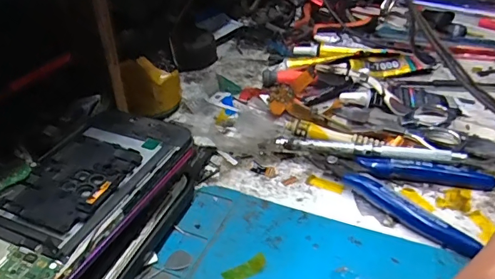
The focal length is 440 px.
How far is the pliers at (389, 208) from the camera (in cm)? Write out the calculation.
Edges: (314, 155), (471, 258)
Actual size across the view: about 12.8 cm
Size in pixels = sqrt((471 - 314)^2 + (258 - 155)^2) = 188 px
Depth = focal length * actual size / size in pixels = 440 * 12.8 / 188 = 30.0 cm
